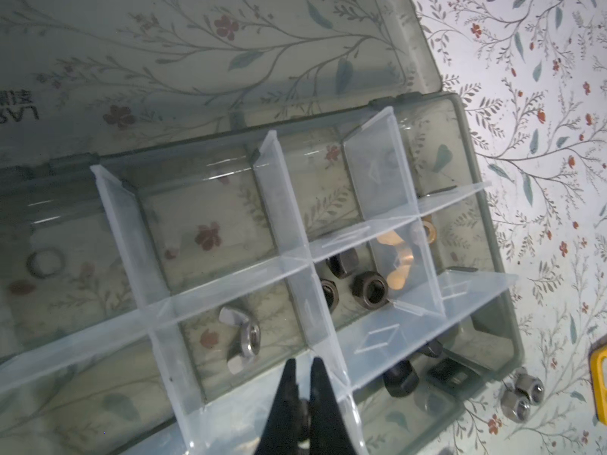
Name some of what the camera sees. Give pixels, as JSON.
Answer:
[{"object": "divider", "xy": [307, 310]}]

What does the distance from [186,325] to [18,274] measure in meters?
0.085

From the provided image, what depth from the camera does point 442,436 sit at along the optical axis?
0.227m

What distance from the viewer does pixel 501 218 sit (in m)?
0.269

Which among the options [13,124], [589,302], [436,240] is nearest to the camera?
[13,124]

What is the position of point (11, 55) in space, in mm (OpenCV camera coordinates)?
(-152, -84, 133)

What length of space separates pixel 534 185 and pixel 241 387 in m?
0.359

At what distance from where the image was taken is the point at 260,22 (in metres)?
0.182

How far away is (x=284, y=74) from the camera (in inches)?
7.38

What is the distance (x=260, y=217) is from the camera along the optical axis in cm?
17.5

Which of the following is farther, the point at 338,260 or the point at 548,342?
the point at 548,342

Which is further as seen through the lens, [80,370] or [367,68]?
[367,68]

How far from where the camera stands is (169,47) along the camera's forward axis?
0.160 metres

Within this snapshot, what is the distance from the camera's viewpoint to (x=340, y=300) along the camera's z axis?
0.193 m

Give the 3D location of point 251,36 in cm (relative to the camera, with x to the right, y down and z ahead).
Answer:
(-3.7, -12.6, 18.0)

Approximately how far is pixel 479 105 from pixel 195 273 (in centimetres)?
30.7

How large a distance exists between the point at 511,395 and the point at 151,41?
1.350 ft

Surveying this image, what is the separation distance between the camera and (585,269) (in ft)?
1.056
